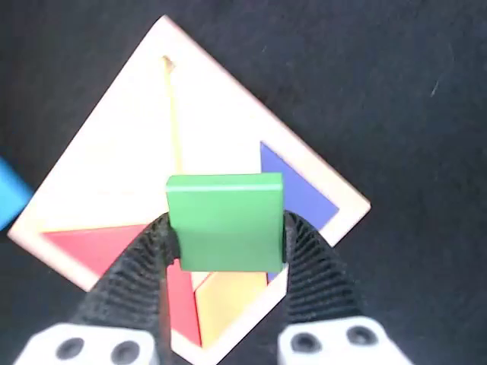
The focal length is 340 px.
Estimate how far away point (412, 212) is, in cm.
16.5
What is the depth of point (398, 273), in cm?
17.2
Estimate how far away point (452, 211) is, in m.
0.165
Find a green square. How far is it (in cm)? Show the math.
Pixel: (224, 220)
Opposite edges: (171, 225), (284, 222)
Size in the image = sqrt((284 - 171)^2 + (225 - 222)^2) = 113 px
Real size ≈ 3.9 cm
Depth = focal length * real size / size in the image = 340 * 3.9 / 113 = 11.7 cm
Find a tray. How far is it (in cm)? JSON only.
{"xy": [350, 201], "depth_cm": 15.8}
